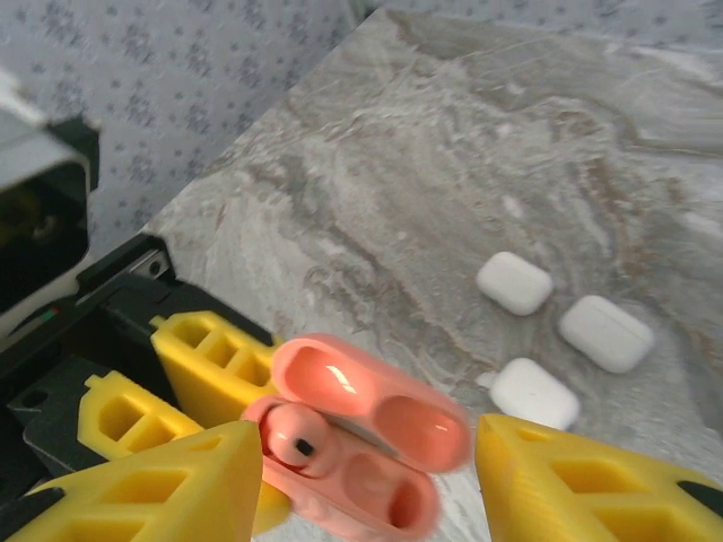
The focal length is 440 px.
I'd like to know which is nearer the camera: the case seen at column 362, row 497 or the spot at pixel column 118, row 197.
Answer: case seen at column 362, row 497
Let me check the distance from the case seen at column 362, row 497 to the marble table seen at column 452, row 169. (Unit: centimetres) Number only.
Answer: 42.2
Work out how far the spot at pixel column 680, row 447 is from the spot at pixel column 121, row 230. (Unit: centimetres) Number only.
Answer: 73.9
What is the direct line distance between the spot at pixel column 654, row 223 and the spot at pixel column 656, row 90? (Unit: centimetres) Number only.
Answer: 17.0
